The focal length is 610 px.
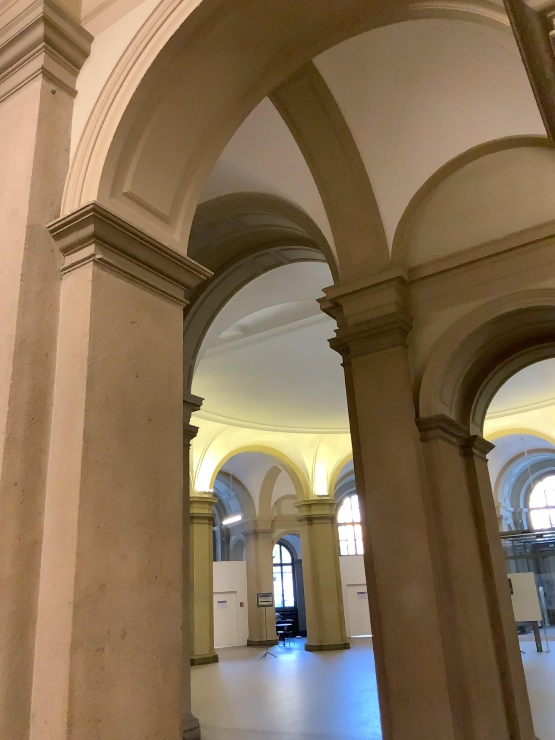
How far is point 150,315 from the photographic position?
2676 mm

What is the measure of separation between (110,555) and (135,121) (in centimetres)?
180

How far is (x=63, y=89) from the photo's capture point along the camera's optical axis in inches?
109

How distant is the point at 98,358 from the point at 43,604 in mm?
890

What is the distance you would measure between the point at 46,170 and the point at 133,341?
2.77 ft

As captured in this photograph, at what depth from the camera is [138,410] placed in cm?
249

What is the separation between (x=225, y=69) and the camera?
279cm

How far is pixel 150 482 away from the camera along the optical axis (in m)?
2.44

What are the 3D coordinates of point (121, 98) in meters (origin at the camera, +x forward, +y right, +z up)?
(2.59, -0.65, 1.11)

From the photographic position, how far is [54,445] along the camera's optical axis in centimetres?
223

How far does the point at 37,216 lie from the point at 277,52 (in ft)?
4.29

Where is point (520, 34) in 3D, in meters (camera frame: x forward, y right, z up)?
(1.75, 0.69, 0.93)

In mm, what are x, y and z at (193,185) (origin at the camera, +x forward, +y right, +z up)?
(2973, -399, 857)

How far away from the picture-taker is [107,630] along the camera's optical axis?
2.09 metres

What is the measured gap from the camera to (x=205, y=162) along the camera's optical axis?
3.02 metres

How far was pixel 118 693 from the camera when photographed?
207 cm

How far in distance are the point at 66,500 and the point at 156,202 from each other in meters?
1.40
